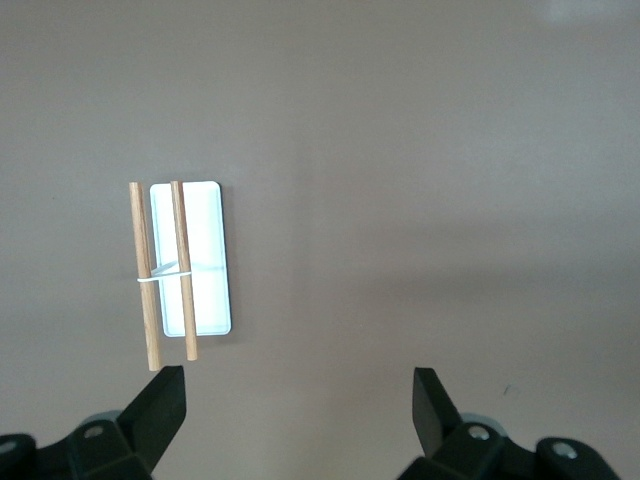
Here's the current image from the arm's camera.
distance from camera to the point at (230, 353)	62.5 cm
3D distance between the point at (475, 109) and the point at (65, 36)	62.3 cm
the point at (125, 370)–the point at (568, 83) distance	83.0 cm
